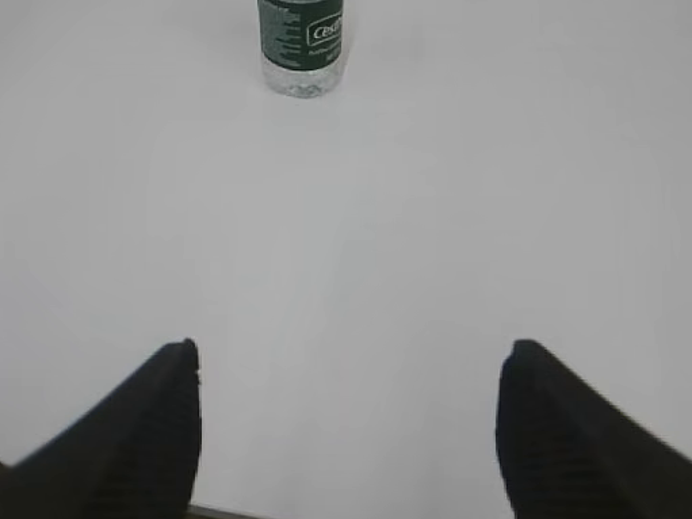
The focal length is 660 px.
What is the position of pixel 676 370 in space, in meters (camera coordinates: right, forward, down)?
(0.182, 0.371, 0.061)

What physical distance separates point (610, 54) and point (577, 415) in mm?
504

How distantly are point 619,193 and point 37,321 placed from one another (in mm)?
368

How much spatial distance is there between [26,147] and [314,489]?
0.970ft

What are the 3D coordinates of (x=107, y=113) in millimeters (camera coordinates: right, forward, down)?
(-168, 467, -103)

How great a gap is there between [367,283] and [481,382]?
8.6cm

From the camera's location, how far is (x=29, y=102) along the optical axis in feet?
1.536

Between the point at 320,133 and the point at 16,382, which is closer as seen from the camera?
the point at 16,382

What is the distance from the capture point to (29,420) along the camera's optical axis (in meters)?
0.343

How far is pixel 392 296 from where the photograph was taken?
39.1cm

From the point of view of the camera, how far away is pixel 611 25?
54.8 centimetres

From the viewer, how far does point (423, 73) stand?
50.4 centimetres

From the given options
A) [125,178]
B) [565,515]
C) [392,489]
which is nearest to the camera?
[565,515]

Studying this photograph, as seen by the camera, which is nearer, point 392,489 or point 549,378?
point 549,378

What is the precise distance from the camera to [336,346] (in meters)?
0.372

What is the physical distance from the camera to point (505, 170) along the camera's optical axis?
45.1cm

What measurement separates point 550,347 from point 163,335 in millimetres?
216

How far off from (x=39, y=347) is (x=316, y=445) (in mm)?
158

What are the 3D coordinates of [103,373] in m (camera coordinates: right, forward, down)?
(-0.128, 0.358, 0.060)

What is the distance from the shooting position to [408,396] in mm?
357

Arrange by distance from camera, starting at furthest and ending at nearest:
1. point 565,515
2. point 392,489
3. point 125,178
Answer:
point 125,178, point 392,489, point 565,515

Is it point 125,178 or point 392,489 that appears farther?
point 125,178

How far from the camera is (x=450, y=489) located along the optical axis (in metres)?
0.331
